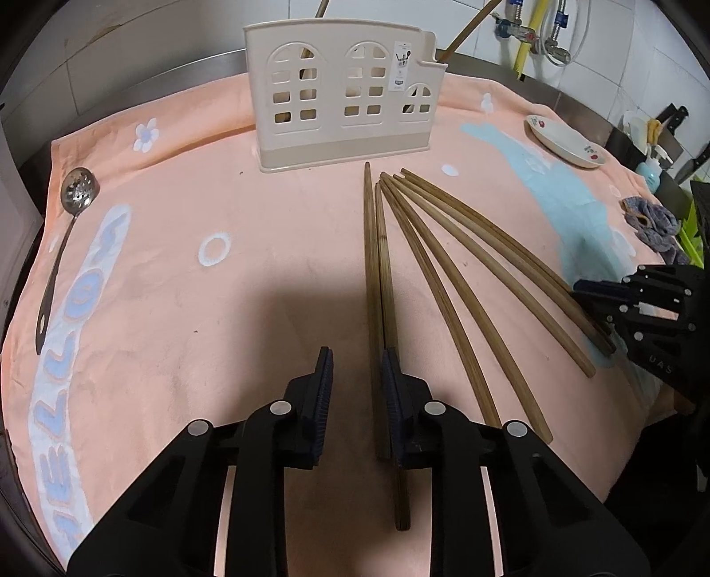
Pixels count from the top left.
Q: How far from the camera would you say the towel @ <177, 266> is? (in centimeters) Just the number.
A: 16.2
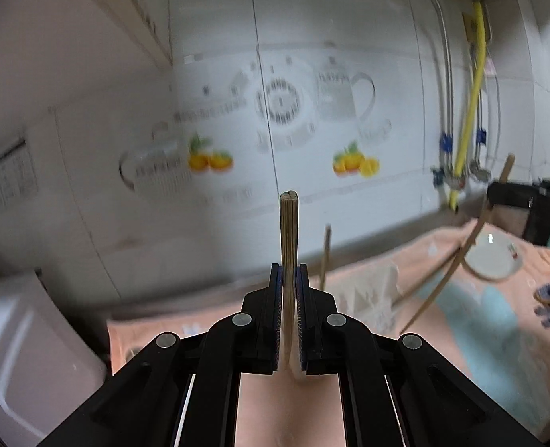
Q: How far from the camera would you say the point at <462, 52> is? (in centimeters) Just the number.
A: 35.4
